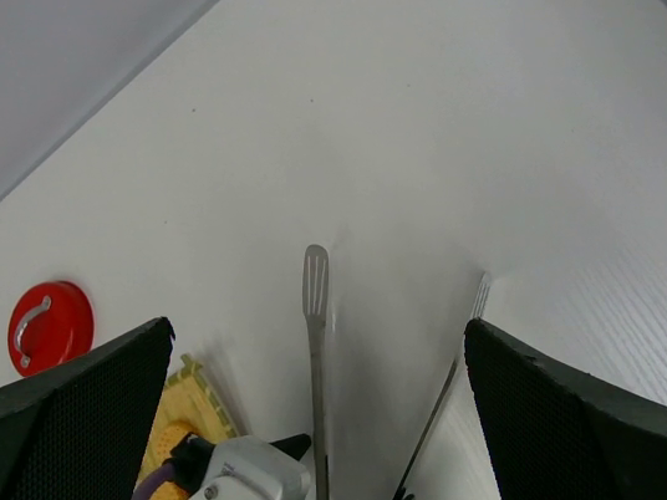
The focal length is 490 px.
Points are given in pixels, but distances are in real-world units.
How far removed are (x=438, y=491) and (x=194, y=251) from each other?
291 mm

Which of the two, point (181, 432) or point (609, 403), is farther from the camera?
point (181, 432)

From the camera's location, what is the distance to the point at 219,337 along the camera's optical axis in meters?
0.430

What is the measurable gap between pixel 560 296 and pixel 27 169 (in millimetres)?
605

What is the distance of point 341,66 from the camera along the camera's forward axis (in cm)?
42.8

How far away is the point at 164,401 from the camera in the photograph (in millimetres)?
432

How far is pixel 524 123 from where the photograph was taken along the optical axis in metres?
0.357

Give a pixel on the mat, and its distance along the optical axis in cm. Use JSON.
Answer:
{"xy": [199, 387], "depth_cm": 40.7}

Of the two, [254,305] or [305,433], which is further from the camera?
[254,305]

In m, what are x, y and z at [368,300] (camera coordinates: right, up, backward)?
(0.028, -0.040, -0.382)

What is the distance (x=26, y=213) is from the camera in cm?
57.0

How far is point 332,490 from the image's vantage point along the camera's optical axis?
1.202ft

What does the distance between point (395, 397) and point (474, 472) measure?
73mm

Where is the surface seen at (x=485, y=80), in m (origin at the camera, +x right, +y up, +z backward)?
(0.116, 0.129, -0.374)

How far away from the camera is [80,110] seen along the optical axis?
22.13 inches

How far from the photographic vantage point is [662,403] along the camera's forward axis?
0.296 m

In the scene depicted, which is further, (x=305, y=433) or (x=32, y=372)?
(x=32, y=372)

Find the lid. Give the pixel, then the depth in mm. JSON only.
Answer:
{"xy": [50, 326], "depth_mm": 487}

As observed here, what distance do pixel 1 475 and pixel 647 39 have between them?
1.354 ft
